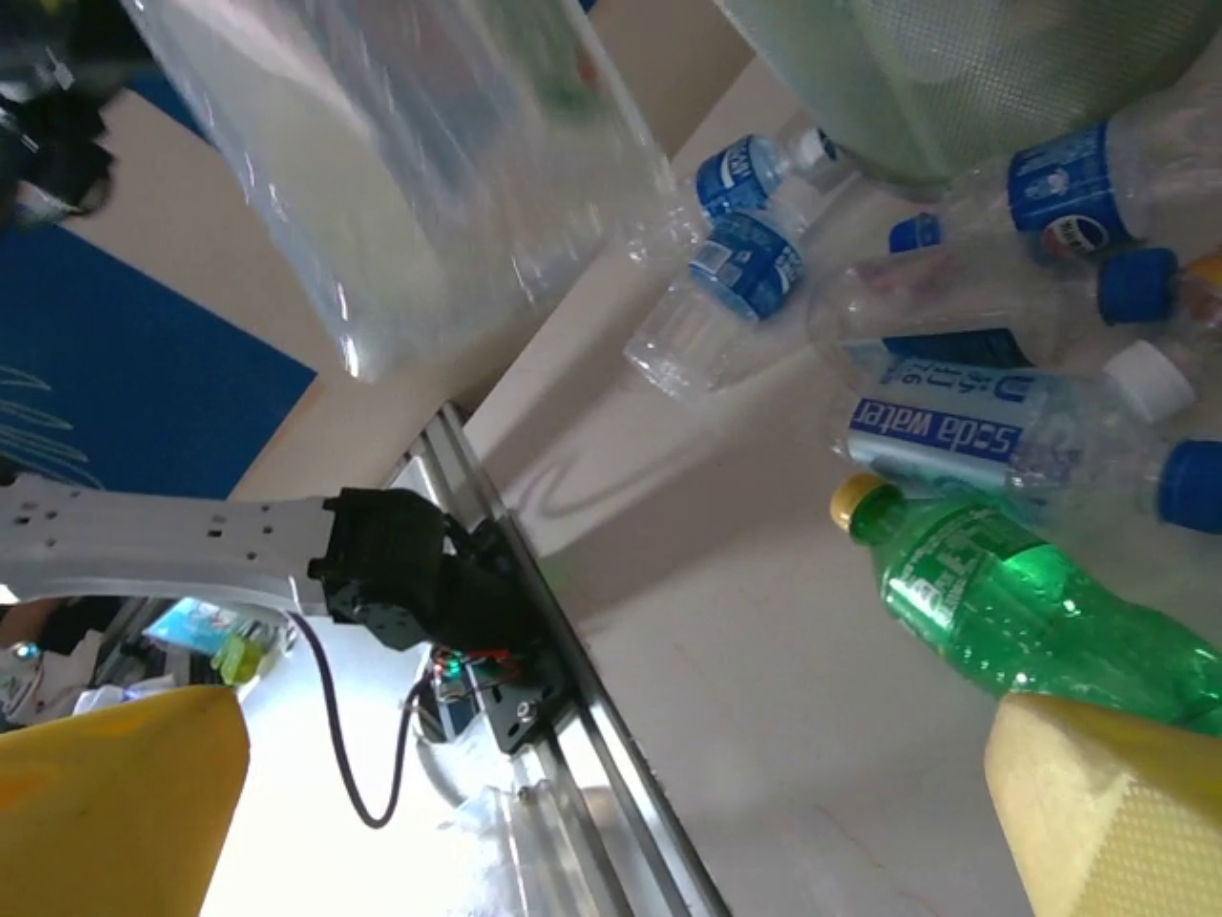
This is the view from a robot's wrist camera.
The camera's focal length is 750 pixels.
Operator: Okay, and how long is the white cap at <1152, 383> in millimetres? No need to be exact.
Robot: 29
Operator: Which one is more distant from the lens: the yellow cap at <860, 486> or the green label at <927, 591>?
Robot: yellow cap
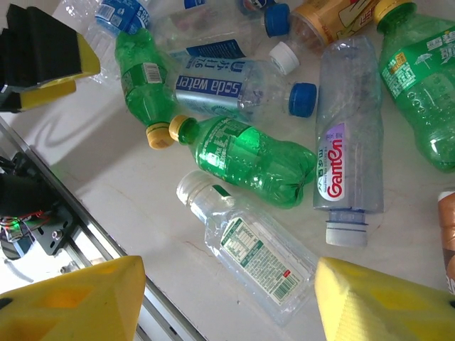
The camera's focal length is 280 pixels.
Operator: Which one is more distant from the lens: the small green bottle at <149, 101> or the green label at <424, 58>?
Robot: small green bottle
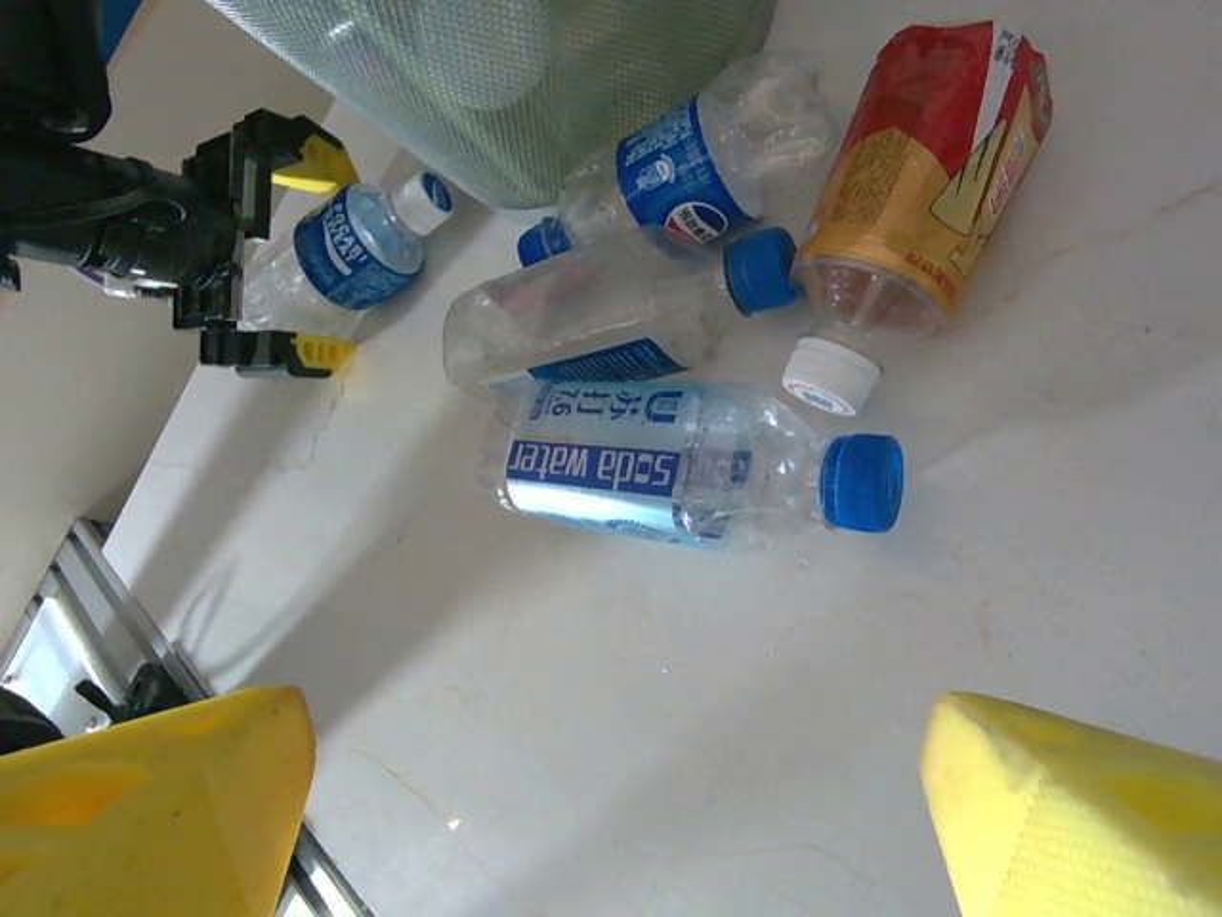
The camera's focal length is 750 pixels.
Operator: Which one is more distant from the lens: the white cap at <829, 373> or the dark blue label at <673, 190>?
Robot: dark blue label
